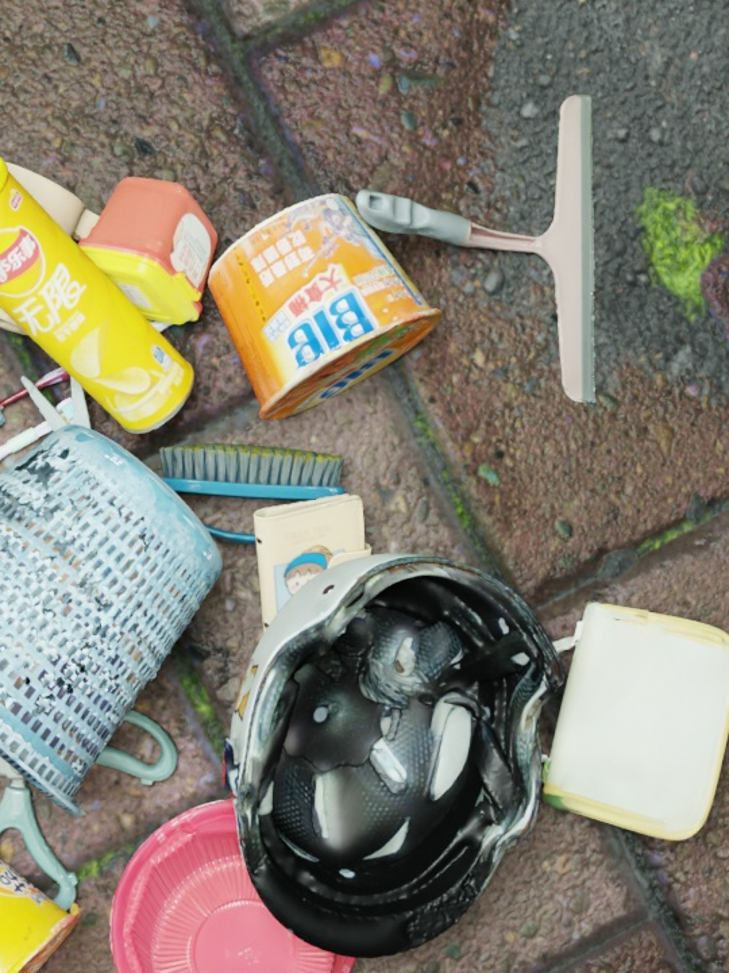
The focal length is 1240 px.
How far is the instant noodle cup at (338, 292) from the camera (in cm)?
89.7
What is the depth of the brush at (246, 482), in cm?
92.7
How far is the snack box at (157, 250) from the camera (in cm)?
90.5
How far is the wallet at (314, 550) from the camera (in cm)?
92.7
